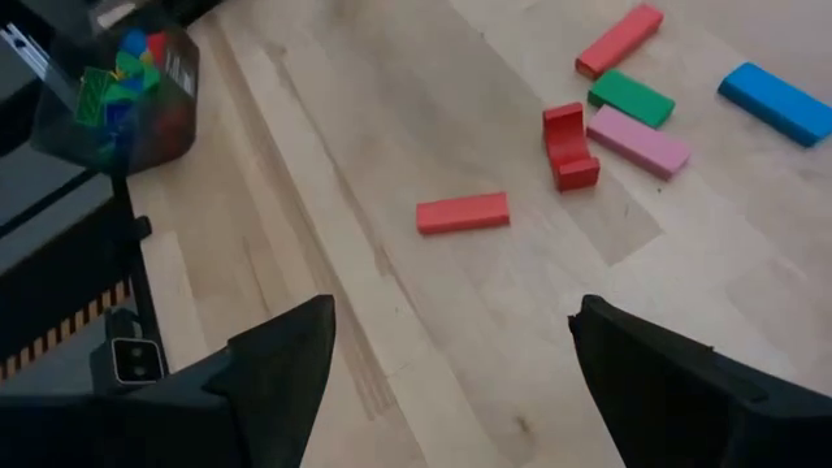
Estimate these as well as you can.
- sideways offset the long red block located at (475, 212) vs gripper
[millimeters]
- 34 mm to the right, roughly.
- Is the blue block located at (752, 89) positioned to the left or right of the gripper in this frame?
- Should be right.
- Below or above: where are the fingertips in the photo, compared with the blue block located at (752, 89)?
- The fingertips appear below the blue block located at (752, 89) in the photo.
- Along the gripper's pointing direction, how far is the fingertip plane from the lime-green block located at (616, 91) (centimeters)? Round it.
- Estimated 26 cm.
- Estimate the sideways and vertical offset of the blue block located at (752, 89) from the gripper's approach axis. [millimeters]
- The sideways and vertical offset from the gripper's axis to the blue block located at (752, 89) is 236 mm to the right and 50 mm up.
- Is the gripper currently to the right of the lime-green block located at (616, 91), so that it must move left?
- nope
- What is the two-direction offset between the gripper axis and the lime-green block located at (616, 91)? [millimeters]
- It's 149 mm to the right and 47 mm up.
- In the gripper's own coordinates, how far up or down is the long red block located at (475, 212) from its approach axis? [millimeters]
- The up/down offset of the long red block located at (475, 212) from the tool axis, in the gripper's own frame, is 45 mm down.
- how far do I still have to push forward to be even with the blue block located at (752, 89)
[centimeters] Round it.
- Looks like 23 cm.
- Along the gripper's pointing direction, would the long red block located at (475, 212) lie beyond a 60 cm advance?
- nope
